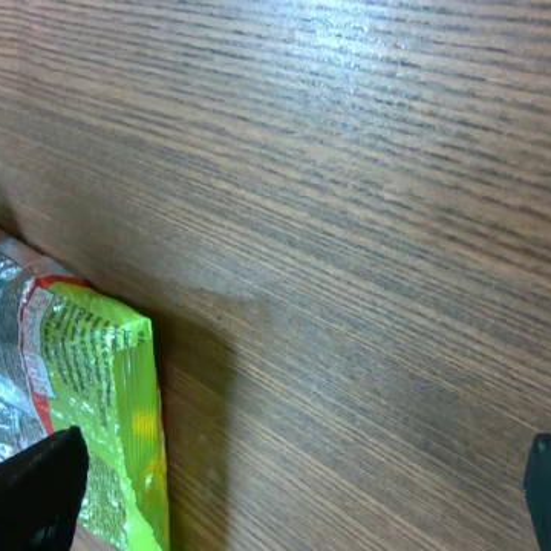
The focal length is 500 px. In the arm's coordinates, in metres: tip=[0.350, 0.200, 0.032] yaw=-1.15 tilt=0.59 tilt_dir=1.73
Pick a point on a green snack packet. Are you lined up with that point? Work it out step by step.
Green snack packet: pixel (57, 345)
Spot straight below the gripper: (397, 366)
Gap right in the picture: about -0.125 m
Gap up in the picture: about -0.017 m (as if seen from straight overhead; perspective puts the point's pixel above the landing spot)
Picture right, in the arm's axes = (cos(yaw), sin(yaw)) = (cos(-1.15), sin(-1.15)) = (0.408, -0.913)
Picture up, in the arm's axes = (-sin(yaw), cos(yaw)) = (0.913, 0.408)
Move = gap right * picture right + gap up * picture up = -0.125 * (0.408, -0.913) + (-0.017) * (0.913, 0.408) = (-0.067, 0.107) m
New position = tip + move = (0.350, 0.200) + (-0.067, 0.107) = (0.283, 0.307) m
Length of the move = sqrt((-0.067)^2 + 0.107^2) = 0.126 m
Lined up (within 0.02 m)? 0.126 >= 0.02, so no
